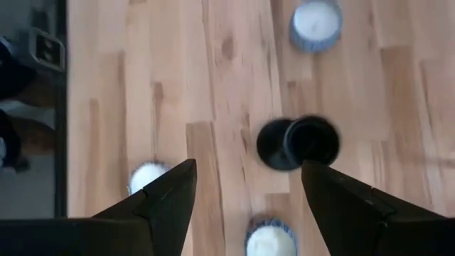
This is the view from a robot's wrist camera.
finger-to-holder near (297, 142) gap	50 millimeters
